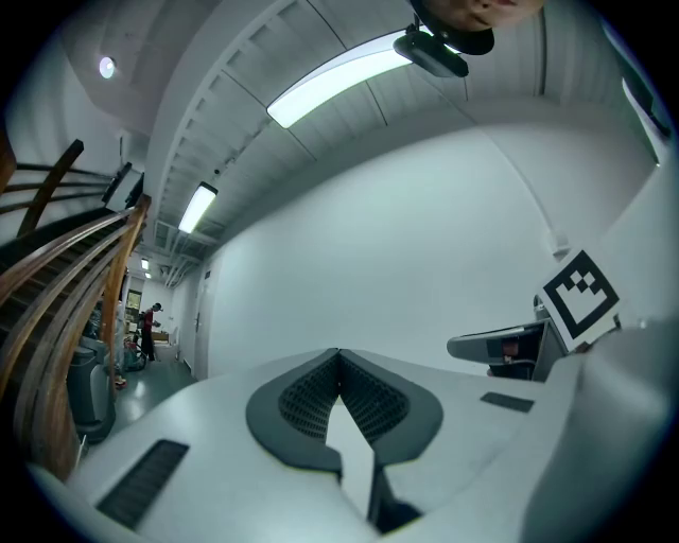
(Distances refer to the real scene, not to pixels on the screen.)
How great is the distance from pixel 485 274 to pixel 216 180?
2566mm

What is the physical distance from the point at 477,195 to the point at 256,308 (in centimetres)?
167.8

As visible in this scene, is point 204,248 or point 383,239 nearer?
point 383,239

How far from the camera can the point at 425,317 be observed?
60.1cm

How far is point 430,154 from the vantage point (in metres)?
0.799

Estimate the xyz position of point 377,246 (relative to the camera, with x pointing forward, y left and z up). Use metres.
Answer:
(0.821, -0.198, 0.126)

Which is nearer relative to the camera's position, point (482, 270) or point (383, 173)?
point (482, 270)

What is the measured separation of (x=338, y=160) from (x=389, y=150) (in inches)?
18.17

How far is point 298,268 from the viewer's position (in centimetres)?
109.2

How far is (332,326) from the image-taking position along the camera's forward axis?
2.697 feet

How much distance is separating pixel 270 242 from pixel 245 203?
1133mm

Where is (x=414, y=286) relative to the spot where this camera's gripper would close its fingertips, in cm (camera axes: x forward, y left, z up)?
(55.4, -32.1, -1.8)

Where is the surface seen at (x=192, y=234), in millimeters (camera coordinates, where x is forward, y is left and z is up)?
(2167, 2527, 616)

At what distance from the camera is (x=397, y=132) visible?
3.273 ft

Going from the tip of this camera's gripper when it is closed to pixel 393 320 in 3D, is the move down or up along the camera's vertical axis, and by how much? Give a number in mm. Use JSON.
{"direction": "down", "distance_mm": 168}

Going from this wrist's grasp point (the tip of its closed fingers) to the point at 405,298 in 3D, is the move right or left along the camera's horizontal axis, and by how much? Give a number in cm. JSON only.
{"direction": "right", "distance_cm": 28.4}

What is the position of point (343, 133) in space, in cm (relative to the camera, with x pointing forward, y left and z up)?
(119.8, -3.6, 125.4)

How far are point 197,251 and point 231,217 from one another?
181.6cm

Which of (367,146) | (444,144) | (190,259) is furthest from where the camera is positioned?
(190,259)

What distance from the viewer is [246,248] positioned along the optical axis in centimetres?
167.1

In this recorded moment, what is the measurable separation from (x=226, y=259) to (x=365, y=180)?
206.2 centimetres

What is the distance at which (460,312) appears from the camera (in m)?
0.535

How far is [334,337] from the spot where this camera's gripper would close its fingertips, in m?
0.747

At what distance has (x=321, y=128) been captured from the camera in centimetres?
114.8

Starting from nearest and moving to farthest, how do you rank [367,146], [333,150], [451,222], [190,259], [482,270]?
[482,270], [451,222], [367,146], [333,150], [190,259]

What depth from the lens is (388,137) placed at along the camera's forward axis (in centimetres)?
102.7

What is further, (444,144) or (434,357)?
(444,144)
